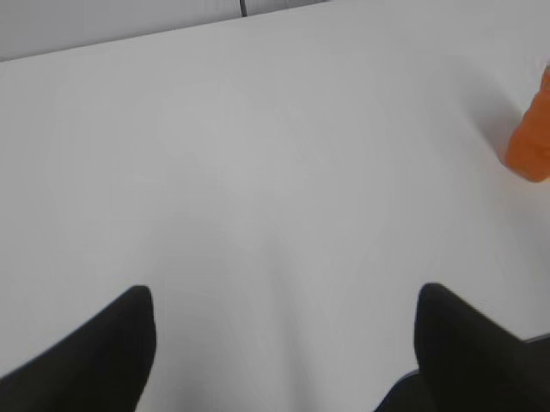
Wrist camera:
**Question:** depth from camera for pixel (225,218)
**Answer:** 43.4 centimeters

**Question:** How far is pixel (262,96) located from pixel (435,47)?
**Answer:** 24.9 centimeters

**Question:** At what distance from the camera does pixel (541,208) appear?
**Answer:** 41.2 centimeters

**Question:** By how much does the camera's distance to pixel (262,96) exceed its distance to pixel (541,365)?
**Answer:** 47.1 centimeters

